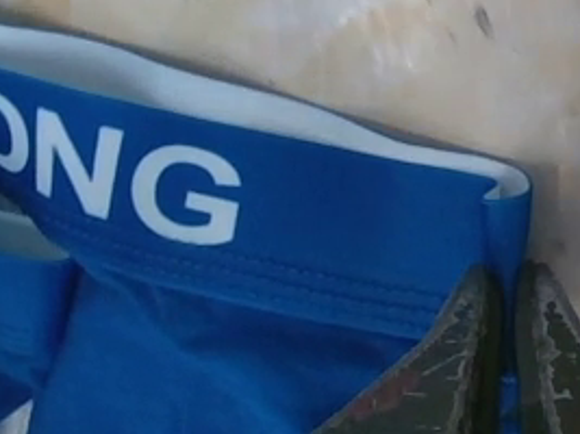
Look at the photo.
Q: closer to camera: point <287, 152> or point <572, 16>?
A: Point <572, 16> is nearer the lens.
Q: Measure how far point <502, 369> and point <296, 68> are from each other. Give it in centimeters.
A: Approximately 7.2 centimeters.
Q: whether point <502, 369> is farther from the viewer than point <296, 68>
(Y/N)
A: N.
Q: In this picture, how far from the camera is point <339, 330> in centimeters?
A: Depth: 16.9 centimeters.
